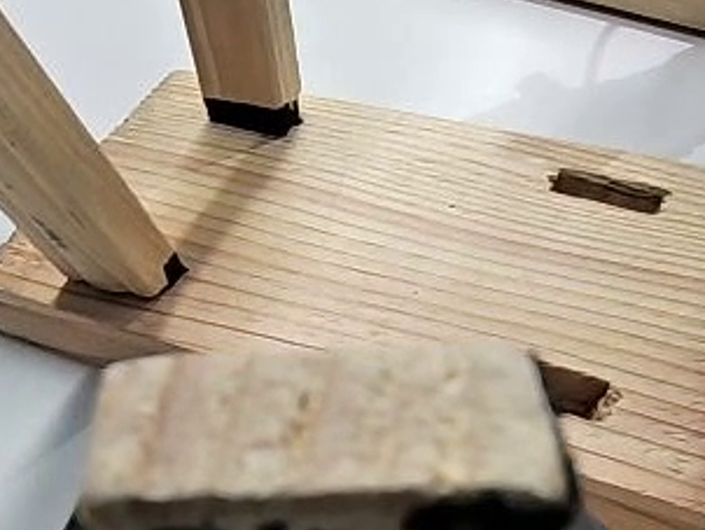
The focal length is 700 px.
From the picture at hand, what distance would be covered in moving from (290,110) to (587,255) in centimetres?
12.5

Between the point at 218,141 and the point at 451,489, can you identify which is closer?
the point at 451,489

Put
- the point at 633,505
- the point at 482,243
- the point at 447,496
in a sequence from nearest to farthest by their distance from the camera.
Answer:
the point at 447,496 → the point at 633,505 → the point at 482,243

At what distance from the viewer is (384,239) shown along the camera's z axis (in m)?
0.247

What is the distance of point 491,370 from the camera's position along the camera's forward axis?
0.181 feet

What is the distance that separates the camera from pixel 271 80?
0.272 meters

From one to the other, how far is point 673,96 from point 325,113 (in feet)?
0.490

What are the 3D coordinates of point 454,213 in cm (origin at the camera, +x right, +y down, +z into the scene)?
(3.5, -1.7, 25.5)

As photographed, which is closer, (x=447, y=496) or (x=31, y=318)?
(x=447, y=496)

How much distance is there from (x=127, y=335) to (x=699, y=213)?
0.191 meters

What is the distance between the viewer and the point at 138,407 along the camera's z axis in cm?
5.4

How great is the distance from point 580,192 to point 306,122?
110mm

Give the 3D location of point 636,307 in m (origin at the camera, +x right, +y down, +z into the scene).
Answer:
(0.085, 0.013, 0.220)

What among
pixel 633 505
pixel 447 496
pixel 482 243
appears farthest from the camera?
pixel 482 243

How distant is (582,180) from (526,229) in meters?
0.037

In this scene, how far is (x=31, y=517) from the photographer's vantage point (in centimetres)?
19.5

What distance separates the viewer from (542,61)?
13.89 inches

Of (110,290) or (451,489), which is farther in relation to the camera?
(110,290)

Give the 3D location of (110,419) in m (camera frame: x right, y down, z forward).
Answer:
(-0.019, 0.012, 0.053)

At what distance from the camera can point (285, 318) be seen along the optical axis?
221 mm

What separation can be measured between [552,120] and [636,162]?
0.206 ft

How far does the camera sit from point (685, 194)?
0.255 m

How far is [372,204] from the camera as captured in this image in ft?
0.856
